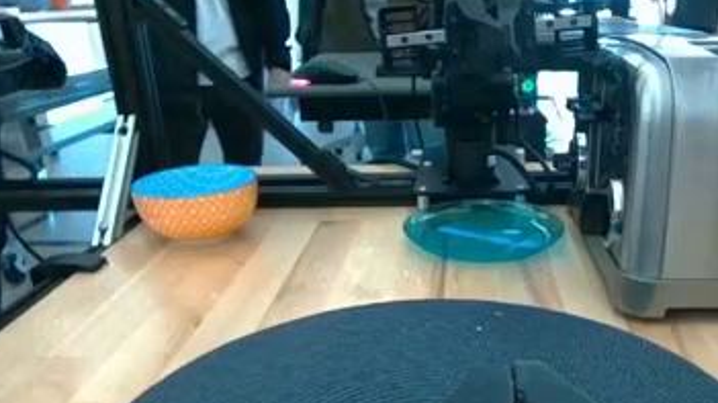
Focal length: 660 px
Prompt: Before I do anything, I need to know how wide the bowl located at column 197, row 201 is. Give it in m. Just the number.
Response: 0.112

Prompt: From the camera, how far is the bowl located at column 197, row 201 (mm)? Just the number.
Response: 626

